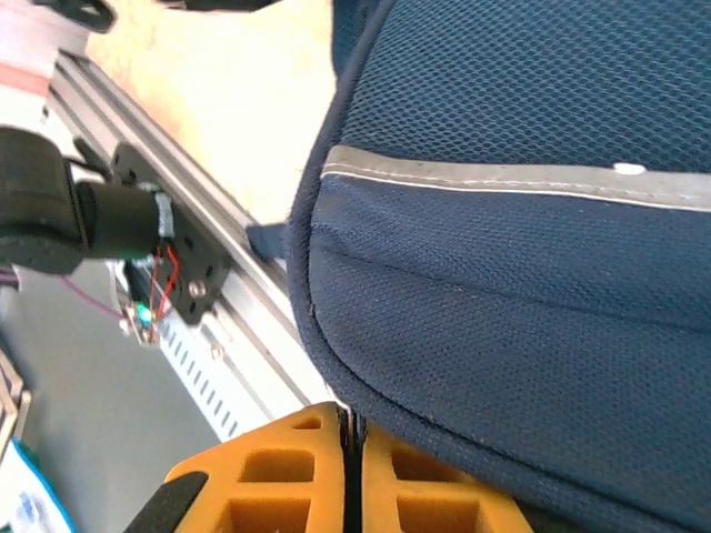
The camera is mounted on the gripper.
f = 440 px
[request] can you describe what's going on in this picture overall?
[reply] a gripper with orange fingers is up against a dark blue fabric item with mesh and a grey trim strip. behind it there's a metal rail with some black equipment and loose wires attached, next to a pale tabletop. a grey floor shows at the lower left.
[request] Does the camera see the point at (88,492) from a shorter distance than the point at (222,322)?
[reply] nope
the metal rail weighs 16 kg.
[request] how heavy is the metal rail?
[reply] 16 kg
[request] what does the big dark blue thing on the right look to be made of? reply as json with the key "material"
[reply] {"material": "fabric"}
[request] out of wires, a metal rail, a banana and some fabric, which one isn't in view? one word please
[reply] banana
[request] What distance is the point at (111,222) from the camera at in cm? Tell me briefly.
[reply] The camera is separated from the point at (111,222) by 31.3cm.
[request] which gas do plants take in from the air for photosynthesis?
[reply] carbon dioxide
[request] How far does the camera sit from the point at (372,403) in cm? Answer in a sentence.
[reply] The distance between the lens and the point at (372,403) is 6.8cm.
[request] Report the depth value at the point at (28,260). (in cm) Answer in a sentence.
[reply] From the viewpoint of this photo, the point at (28,260) is 26.3cm away.
